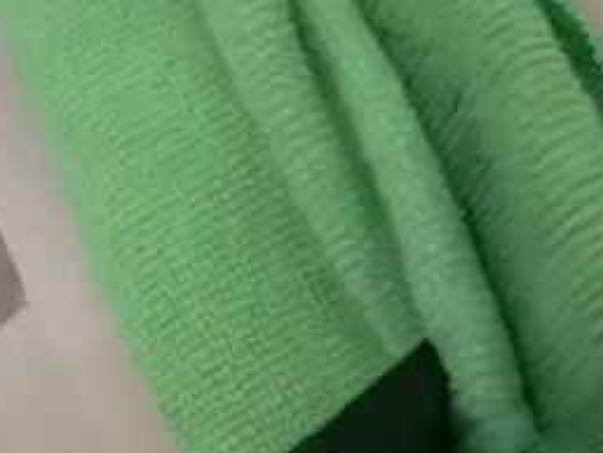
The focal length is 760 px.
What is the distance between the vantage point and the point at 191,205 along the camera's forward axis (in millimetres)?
140

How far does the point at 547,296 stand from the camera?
9.1cm

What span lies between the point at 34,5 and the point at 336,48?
7.9 centimetres

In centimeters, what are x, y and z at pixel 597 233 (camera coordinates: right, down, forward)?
(3.6, 0.1, 8.7)

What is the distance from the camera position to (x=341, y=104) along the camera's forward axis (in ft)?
0.365

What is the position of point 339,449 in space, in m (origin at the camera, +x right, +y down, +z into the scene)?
(0.004, 0.021, 0.072)

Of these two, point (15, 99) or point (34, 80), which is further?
point (15, 99)

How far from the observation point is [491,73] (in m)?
0.100

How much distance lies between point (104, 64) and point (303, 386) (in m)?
0.072

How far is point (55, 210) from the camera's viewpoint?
193 mm

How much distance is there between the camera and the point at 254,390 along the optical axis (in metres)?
0.133

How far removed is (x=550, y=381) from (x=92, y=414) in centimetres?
12.7

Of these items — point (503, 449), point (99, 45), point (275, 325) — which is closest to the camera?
point (503, 449)

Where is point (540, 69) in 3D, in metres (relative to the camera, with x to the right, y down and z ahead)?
(0.031, -0.021, 0.096)

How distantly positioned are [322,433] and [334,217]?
1.59 inches

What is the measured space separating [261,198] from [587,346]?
0.065m

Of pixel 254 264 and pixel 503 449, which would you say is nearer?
pixel 503 449

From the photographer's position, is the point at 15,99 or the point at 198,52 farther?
the point at 15,99

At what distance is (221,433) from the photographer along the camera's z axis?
5.35 inches

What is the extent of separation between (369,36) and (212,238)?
0.152 feet

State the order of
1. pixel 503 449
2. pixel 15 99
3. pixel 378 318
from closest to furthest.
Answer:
pixel 503 449
pixel 378 318
pixel 15 99

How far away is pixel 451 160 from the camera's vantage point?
10.5cm

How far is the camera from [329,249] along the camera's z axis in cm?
11.1
